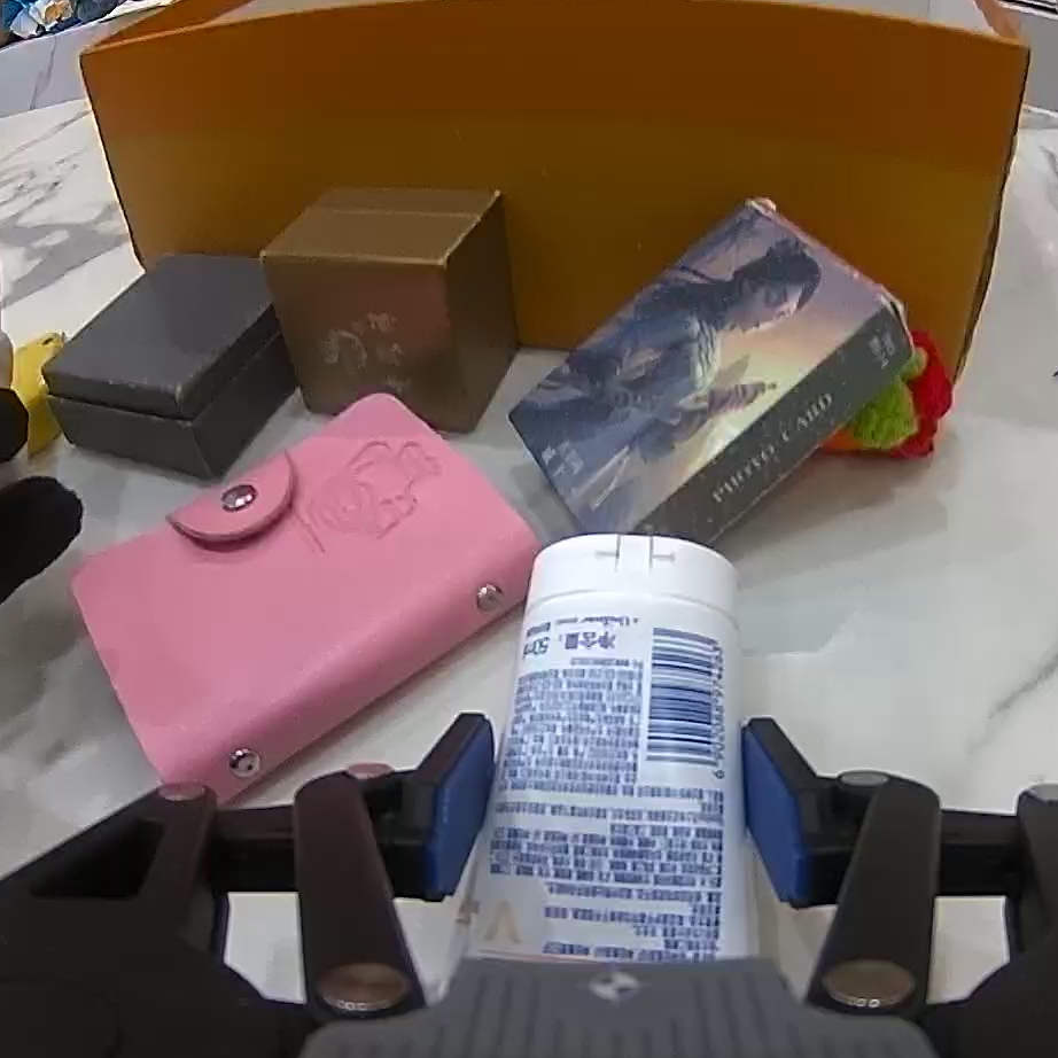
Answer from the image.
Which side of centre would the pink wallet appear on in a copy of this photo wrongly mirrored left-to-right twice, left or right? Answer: left
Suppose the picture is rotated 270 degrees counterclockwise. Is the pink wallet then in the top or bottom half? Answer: top
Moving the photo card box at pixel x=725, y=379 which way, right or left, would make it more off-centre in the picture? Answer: right
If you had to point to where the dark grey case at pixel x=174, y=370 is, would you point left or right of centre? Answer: left
